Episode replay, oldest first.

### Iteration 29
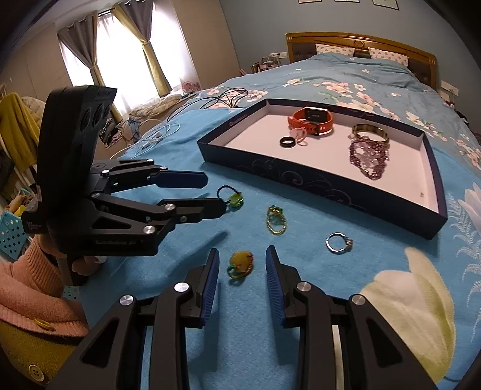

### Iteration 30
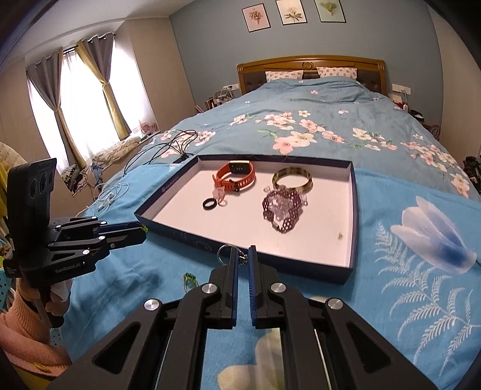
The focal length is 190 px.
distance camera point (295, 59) The camera is 152.2 cm from point (295, 59).
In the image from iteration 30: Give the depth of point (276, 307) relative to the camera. It's roughly 7.2 cm from the lens.
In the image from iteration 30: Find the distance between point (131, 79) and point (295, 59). I get 212.8 cm.
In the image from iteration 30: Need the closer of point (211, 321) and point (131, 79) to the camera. The closer one is point (211, 321).
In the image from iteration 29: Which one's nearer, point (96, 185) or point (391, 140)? Point (96, 185) is closest.
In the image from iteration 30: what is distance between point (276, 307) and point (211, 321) My estimate is 2.8 cm.
